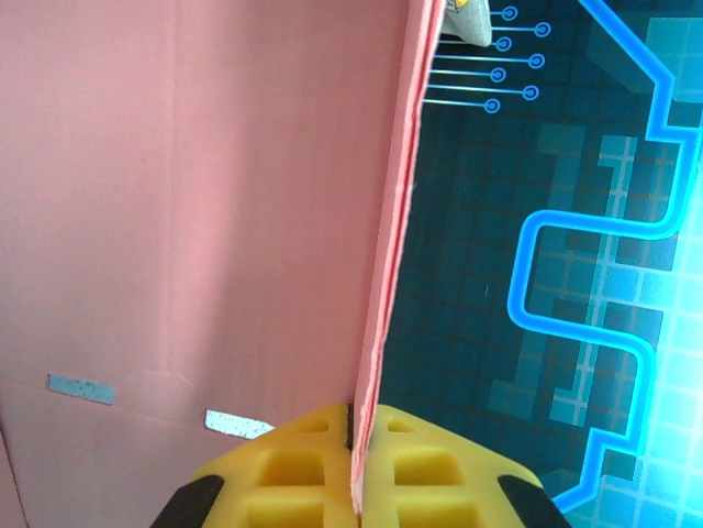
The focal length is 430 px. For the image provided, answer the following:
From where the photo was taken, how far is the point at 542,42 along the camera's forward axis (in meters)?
0.481

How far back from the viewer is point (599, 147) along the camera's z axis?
0.458 metres

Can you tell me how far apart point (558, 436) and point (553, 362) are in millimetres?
77

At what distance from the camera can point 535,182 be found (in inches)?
18.65

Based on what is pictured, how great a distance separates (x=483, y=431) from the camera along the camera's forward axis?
472mm

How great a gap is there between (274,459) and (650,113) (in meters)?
0.533

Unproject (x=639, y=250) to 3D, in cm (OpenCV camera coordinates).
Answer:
(29.7, -1.9, 44.1)

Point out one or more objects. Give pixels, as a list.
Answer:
- upright pink panel (198, 198)

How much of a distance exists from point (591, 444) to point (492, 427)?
0.099 meters

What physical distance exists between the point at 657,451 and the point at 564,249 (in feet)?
0.724

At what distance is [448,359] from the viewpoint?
1.599ft

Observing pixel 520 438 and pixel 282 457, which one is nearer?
pixel 282 457

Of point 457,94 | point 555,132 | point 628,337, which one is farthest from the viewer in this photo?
point 457,94

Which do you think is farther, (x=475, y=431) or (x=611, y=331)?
(x=475, y=431)

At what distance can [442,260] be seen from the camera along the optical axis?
49.6 centimetres

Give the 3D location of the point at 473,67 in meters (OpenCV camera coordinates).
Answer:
(0.141, -0.235, 0.500)

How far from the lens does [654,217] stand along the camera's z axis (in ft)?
1.443

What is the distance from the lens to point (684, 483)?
41.8 cm
